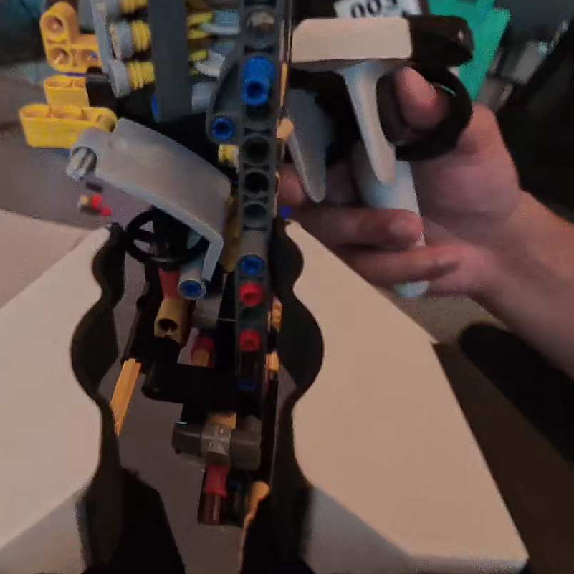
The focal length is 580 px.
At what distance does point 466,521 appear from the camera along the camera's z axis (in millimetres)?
71

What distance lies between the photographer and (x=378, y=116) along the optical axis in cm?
21.6

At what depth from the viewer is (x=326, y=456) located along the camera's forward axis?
77 millimetres

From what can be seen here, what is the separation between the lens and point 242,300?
132 millimetres

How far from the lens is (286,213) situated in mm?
269
